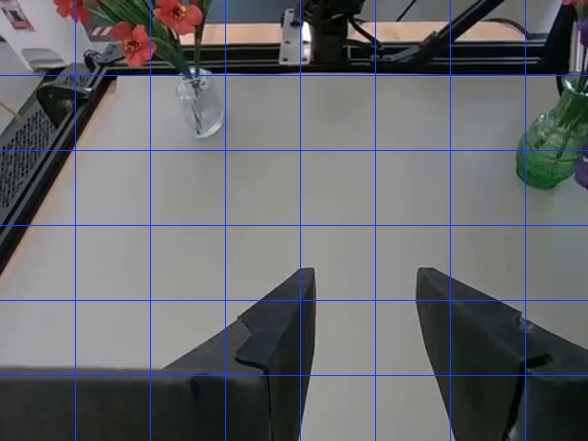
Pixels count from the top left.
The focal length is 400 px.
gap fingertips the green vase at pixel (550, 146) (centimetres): 42.4
